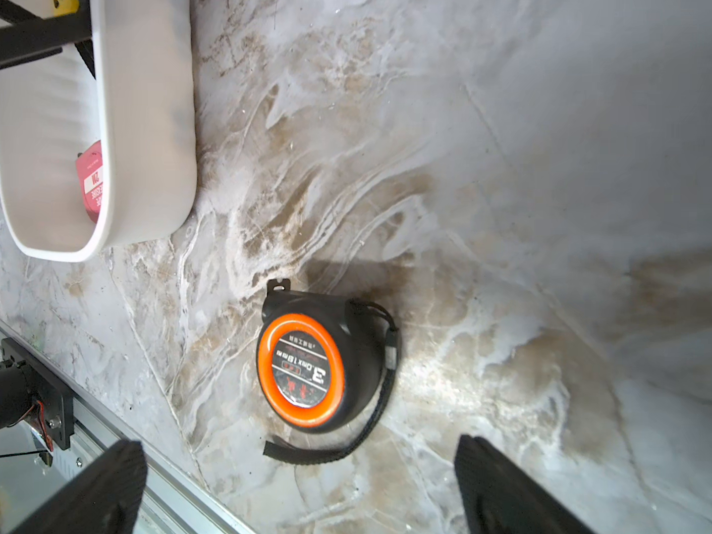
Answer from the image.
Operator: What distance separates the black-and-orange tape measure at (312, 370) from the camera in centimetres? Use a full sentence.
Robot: In camera coordinates, the black-and-orange tape measure at (312, 370) has a depth of 14.0 centimeters.
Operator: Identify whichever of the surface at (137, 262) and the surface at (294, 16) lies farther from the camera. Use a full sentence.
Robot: As for the surface at (137, 262) and the surface at (294, 16), the farther away is the surface at (137, 262).
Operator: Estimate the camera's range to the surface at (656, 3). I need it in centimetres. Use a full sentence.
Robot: From the viewpoint of this photo, the surface at (656, 3) is 11.5 centimeters away.
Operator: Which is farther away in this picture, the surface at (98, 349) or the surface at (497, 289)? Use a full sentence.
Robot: Of the surface at (98, 349) and the surface at (497, 289), the more remote from the camera is the surface at (98, 349).
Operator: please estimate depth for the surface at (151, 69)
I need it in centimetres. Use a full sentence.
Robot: Along the camera's viewing axis, the surface at (151, 69) is 16.2 centimeters out.
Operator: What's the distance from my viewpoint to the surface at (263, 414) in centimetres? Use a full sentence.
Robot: The scene depth at the surface at (263, 414) is 20.5 centimeters.
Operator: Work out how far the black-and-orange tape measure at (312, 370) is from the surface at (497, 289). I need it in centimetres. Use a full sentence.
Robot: The actual distance between the black-and-orange tape measure at (312, 370) and the surface at (497, 289) is close to 7.8 centimeters.
